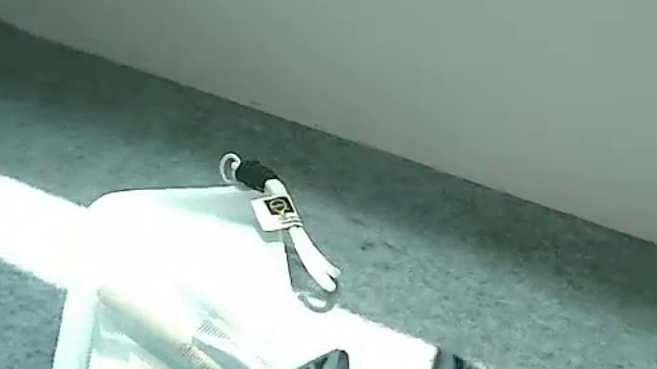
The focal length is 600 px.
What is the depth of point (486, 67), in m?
0.471
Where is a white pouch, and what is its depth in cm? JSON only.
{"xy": [179, 267], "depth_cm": 38.9}
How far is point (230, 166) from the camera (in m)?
0.480
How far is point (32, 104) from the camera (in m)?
0.519
